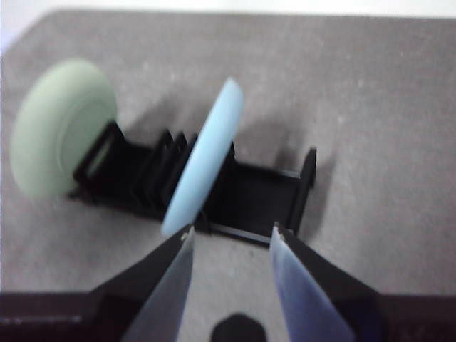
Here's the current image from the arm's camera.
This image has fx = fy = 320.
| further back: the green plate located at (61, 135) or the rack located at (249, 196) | the rack |
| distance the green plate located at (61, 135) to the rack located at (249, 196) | 25.0 cm |
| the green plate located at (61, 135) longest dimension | 18.2 cm |
